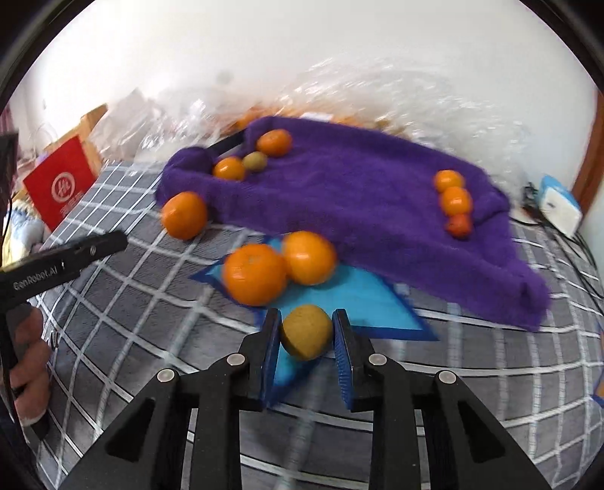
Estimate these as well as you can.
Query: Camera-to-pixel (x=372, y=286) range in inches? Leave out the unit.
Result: 6.1
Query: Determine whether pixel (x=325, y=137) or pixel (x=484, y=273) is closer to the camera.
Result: pixel (x=484, y=273)
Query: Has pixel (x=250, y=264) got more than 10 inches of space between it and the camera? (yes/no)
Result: no
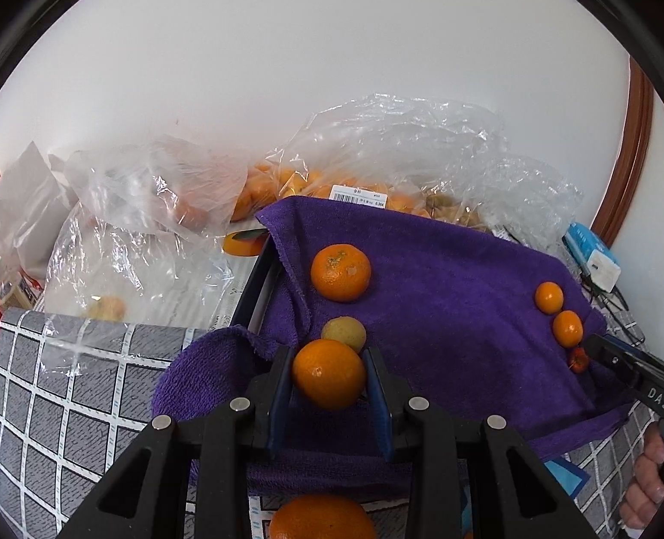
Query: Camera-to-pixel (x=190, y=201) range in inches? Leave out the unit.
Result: 7.2
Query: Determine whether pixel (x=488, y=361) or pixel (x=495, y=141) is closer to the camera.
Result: pixel (x=488, y=361)
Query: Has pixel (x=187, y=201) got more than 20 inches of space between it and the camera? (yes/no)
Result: no
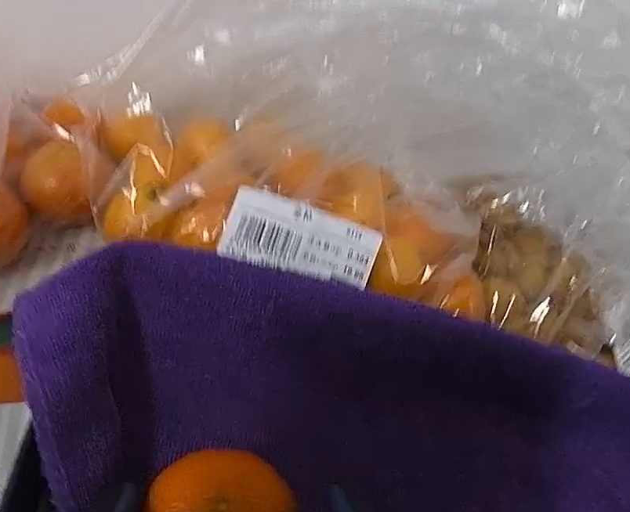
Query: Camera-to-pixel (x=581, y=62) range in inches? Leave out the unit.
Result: 6.2
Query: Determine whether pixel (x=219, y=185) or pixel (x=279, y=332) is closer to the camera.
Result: pixel (x=279, y=332)
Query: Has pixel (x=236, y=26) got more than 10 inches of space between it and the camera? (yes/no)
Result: no
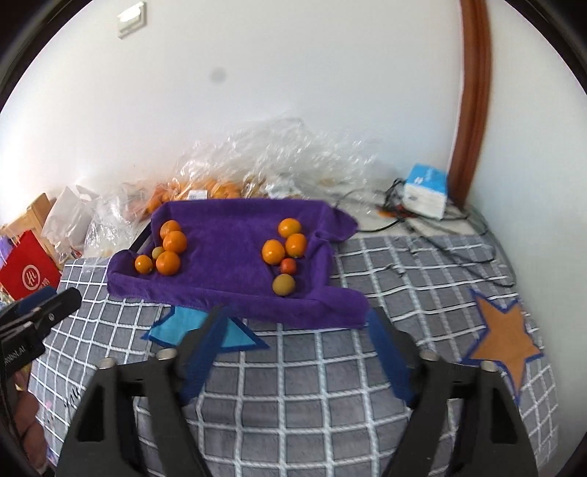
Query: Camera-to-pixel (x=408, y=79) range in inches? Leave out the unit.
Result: 14.0
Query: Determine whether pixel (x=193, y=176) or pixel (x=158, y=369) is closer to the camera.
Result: pixel (x=158, y=369)
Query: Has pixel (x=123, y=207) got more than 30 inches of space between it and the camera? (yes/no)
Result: no
